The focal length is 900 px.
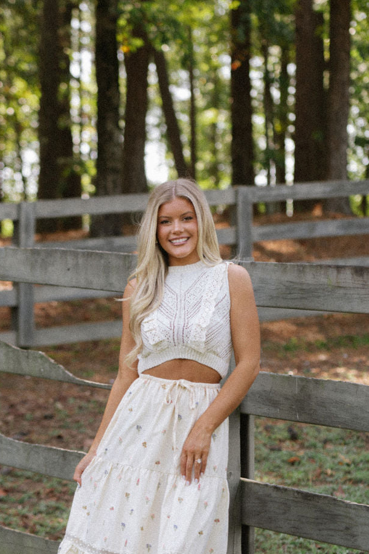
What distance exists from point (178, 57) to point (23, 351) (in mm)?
22844

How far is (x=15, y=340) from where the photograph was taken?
8701mm

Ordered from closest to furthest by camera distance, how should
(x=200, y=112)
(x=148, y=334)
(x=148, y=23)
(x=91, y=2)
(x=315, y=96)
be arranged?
(x=148, y=334) < (x=148, y=23) < (x=315, y=96) < (x=91, y=2) < (x=200, y=112)

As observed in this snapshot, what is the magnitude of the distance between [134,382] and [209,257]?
1.77 ft

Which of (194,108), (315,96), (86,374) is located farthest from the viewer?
(194,108)

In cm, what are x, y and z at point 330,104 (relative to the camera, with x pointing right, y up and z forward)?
(236, 279, 1469)

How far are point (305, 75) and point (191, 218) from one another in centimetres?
1495

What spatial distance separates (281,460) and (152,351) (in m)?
3.08

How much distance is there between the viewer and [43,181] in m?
15.3

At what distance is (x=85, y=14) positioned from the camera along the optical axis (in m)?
27.8

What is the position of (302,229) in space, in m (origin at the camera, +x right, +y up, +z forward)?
(1.36, 0.55, 10.41)

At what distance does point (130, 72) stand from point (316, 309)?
13.8 metres

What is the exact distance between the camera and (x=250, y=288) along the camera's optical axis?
10.7 feet

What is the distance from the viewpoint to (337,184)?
1079 centimetres

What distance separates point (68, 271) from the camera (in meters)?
4.10

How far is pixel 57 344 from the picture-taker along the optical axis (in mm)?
9728

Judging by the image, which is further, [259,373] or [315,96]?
[315,96]

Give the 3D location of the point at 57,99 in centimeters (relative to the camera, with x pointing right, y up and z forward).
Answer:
(-217, 303, 1553)

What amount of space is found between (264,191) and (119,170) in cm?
328

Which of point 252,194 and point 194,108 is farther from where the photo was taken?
point 194,108

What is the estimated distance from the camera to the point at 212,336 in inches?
125

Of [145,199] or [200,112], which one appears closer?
[145,199]

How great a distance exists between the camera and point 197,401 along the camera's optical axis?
3.18m
